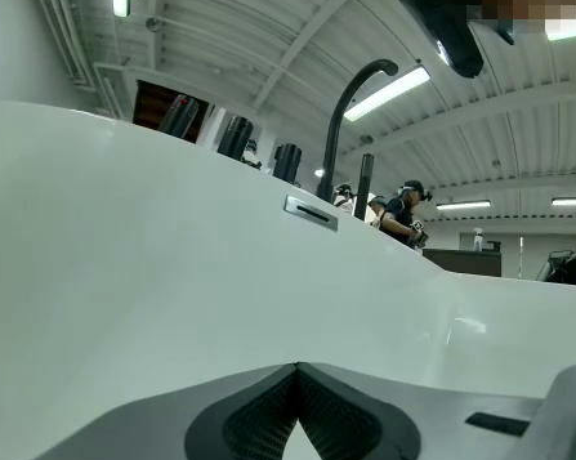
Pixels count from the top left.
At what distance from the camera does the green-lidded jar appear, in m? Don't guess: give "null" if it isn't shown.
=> null
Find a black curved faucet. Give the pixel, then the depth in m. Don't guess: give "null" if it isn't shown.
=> 333,138, 0.409 meters
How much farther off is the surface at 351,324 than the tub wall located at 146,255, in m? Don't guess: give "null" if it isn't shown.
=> 0.130 meters
